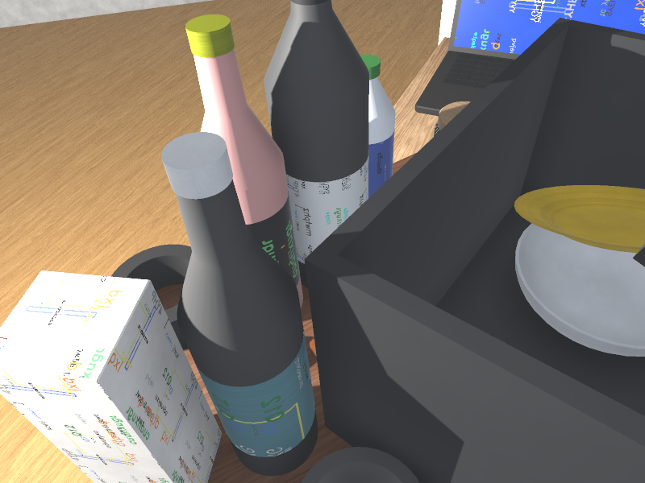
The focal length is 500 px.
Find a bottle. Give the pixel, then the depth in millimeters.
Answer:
(240, 315), 279 millimeters

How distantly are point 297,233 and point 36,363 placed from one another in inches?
11.09

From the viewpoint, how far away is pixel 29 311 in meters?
0.285

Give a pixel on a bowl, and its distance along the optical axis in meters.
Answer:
(584,291), 0.526 meters

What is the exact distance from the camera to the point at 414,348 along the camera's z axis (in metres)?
0.273

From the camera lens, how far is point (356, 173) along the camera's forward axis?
453mm

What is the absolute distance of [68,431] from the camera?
1.012ft

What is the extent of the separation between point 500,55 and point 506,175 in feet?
1.474

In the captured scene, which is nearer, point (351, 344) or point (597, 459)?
point (597, 459)

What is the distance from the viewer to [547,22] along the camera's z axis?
0.836m

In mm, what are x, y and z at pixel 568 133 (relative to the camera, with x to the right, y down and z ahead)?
(270, -119, 552)

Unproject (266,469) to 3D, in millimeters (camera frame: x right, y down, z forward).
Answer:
(-46, 186, 410)

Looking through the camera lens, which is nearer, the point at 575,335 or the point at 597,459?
the point at 597,459

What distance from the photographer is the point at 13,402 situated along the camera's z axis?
28.9cm

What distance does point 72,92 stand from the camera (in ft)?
8.115

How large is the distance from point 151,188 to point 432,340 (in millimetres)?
1797

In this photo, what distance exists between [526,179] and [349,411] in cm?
38.8

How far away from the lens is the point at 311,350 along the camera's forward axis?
1.622 ft

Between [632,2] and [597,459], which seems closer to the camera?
[597,459]
